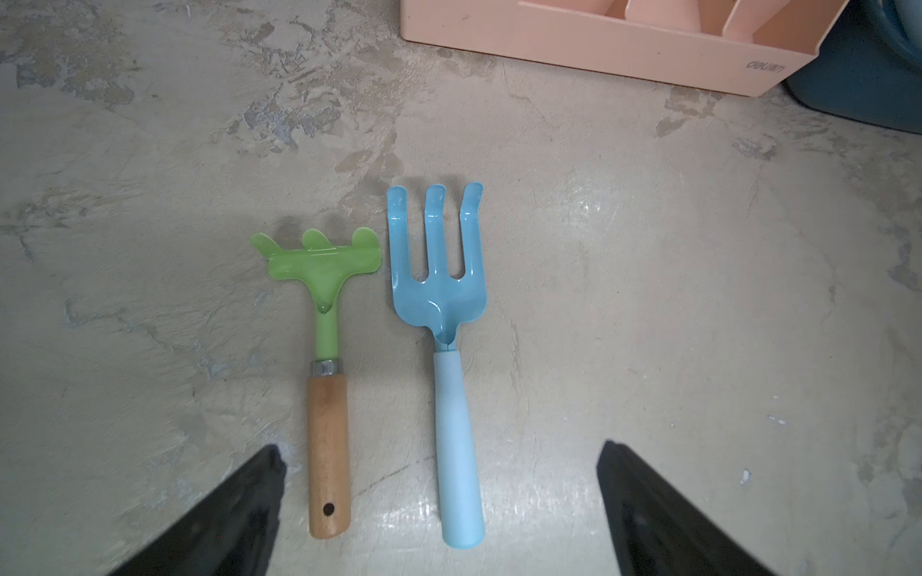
Check whether the end effector's approach axis comes within 5 cm of the blue rake at x=449, y=349. (Y/N)
Y
Still short of the blue rake at x=449, y=349 after the jaws advance 4 cm straight ahead? (Y/N)
Y
you're the gripper. is the green rake at x=326, y=379 less than 30 cm from your fingertips? (Y/N)
Y
